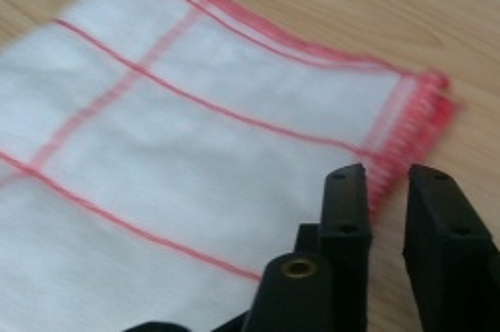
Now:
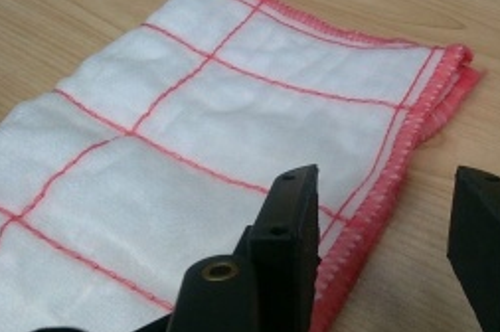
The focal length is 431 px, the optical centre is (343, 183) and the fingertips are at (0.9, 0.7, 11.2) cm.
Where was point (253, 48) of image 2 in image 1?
[194, 61]
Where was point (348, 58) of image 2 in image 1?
[307, 80]
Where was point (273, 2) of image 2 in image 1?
[221, 0]
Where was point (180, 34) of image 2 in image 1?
[102, 38]
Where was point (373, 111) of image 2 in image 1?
[332, 154]
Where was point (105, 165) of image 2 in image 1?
out of view
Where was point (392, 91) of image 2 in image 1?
[354, 129]
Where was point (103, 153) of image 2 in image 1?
out of view
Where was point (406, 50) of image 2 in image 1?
[373, 74]
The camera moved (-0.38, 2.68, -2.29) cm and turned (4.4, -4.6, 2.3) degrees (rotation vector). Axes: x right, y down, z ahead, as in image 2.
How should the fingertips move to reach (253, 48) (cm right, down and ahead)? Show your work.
Same point in image 1: (194, 61)
Lens distortion: small
With the camera's turn undone = (194, 61) rotated by (-4.4, 4.6, -2.3) degrees = (230, 104)
Parallax in y = 104 - 48 = 56 px
Pixels from centre = 104 - 183 = -79 px
Depth = (focal length × move down - pixels from centre × move ahead) / parallax = (431 × 2.68 - (-79) × (-2.29)) / 56 = (1155.08 - 180.91) / 56 = 974.17 / 56 = 17.4 cm
Right of the camera = (x - centre x) × depth / focal length = (253 - 343) × 17.4 / 431 = -3.6 cm
Down from the camera = (y - centre y) × depth / focal length = (48 - 183) × 17.4 / 431 = -5.5 cm
From the fingertips = (right, down, depth) - fingertips = (-3.6, -5.5, 17.4) - (0.9, 0.7, 11.2) = (-4.5, -6.2, 6.2) cm
Between the fingers? no
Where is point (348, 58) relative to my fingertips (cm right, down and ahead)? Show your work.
Same point in image 1: (307, 80)
Lens distortion: small
With the camera's turn undone = (307, 80) rotated by (-4.4, 4.6, -2.3) degrees = (339, 116)
Parallax in y = 116 - 58 = 58 px
Pixels from centre = 116 - 183 = -67 px
Depth = (focal length × move down - pixels from centre × move ahead) / parallax = (431 × 2.68 - (-67) × (-2.29)) / 58 = (1155.08 - 153.43) / 58 = 1001.65 / 58 = 17.3 cm
Right of the camera = (x - centre x) × depth / focal length = (348 - 343) × 17.3 / 431 = 0.2 cm
Down from the camera = (y - centre y) × depth / focal length = (58 - 183) × 17.3 / 431 = -5.0 cm
From the fingertips = (right, down, depth) - fingertips = (0.2, -5.0, 17.3) - (0.9, 0.7, 11.2) = (-0.7, -5.7, 6.1) cm
Between the fingers? no
